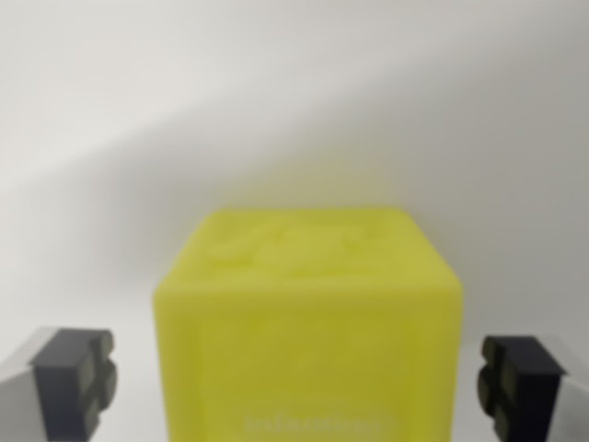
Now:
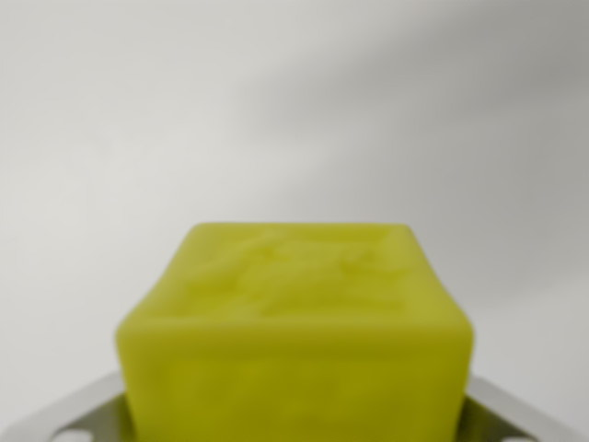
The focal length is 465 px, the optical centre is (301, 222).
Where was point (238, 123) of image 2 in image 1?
[117, 189]
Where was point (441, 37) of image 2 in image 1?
out of view
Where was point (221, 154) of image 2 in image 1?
[76, 267]
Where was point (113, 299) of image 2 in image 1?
out of view
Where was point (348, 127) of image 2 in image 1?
[418, 199]
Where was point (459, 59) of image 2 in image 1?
out of view
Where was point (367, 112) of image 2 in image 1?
[474, 160]
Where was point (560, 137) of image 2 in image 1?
out of view
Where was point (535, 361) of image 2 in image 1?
out of view
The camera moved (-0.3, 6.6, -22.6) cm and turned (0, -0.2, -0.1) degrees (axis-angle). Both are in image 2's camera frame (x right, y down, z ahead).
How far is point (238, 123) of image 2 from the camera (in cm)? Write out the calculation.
In image 1: (117, 189)
Lens distortion: small
Corrected for the turn = (117, 189) rotated by (0, 0.2, 0.1) degrees = (119, 189)
Disparity in x = 119 - 238 = -119 px
Pixels from centre = 119 - 301 = -182 px
Depth = (focal length * move right - pixels from centre * move ahead) / disparity = (465 * (-0.3) - (-182) * (-22.6)) / (-119) = (-139.5 - 4113.2) / (-119) = -4252.7 / (-119) = 35.7 cm
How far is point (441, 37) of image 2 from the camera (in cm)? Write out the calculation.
In image 1: out of view, so can't triangulate
Depth by eye: about 33.7 cm
